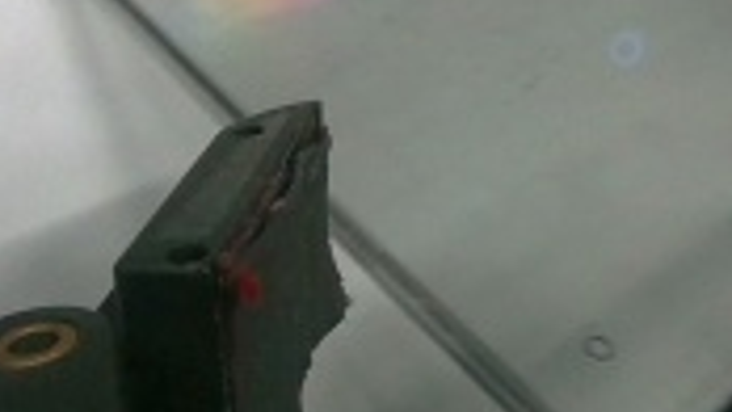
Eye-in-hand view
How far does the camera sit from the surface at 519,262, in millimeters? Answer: 146 millimeters from the camera.
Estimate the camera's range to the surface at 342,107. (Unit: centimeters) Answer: I'd estimate 15.2 centimeters.
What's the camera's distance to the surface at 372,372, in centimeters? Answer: Roughly 13.1 centimeters from the viewpoint.
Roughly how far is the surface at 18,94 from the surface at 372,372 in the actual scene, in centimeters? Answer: I get 6.5 centimeters.
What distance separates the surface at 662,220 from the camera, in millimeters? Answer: The camera is 157 millimeters from the surface at 662,220.
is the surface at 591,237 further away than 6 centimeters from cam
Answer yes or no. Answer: Yes.
